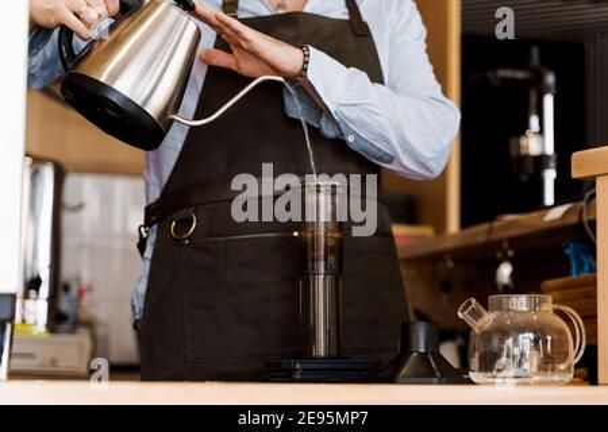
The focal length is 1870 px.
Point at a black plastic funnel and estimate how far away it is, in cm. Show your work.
Pixel: (423, 357)
Endpoints: (403, 323), (439, 382)
Size in the image = sqrt((439 - 403)**2 + (382 - 323)**2) = 69 px
Actual size ~ 8.8 cm
Distance = focal length * actual size / size in the image = 1870 * 8.8 / 69 = 238.5 cm
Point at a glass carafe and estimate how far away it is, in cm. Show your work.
Pixel: (522, 340)
Endpoints: (470, 334), (584, 347)
Size in the image = sqrt((584 - 470)**2 + (347 - 334)**2) = 115 px
Actual size ~ 15.0 cm
Distance = focal length * actual size / size in the image = 1870 * 15.0 / 115 = 243.9 cm
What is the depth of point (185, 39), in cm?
258.5
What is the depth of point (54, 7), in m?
2.625
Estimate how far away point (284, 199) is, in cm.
278.9
